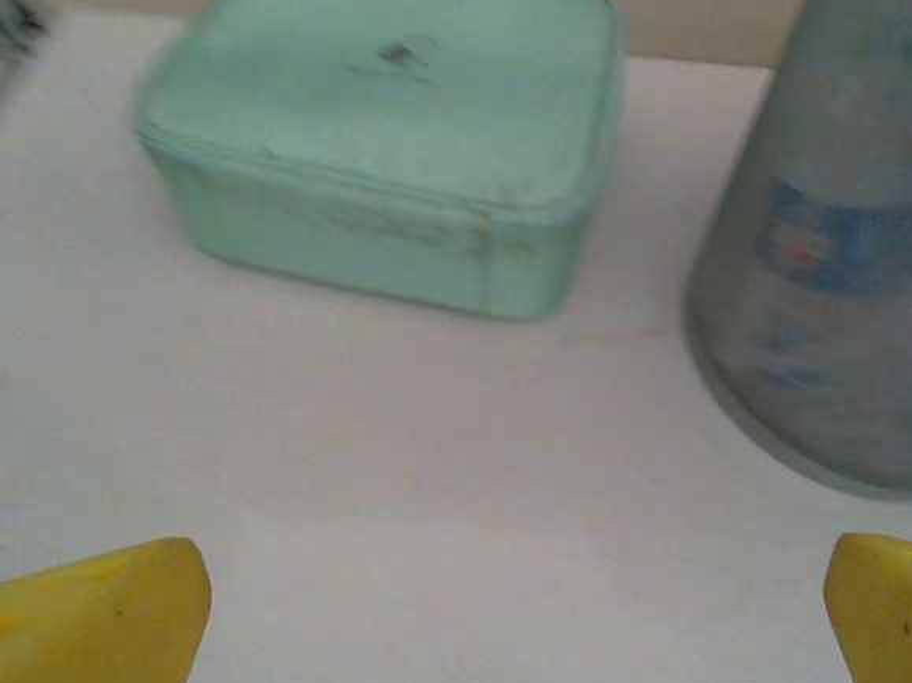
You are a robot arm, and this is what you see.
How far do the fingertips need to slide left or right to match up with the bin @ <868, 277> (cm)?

13.5 cm right

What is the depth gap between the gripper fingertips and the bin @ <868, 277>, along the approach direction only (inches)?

6.0 in

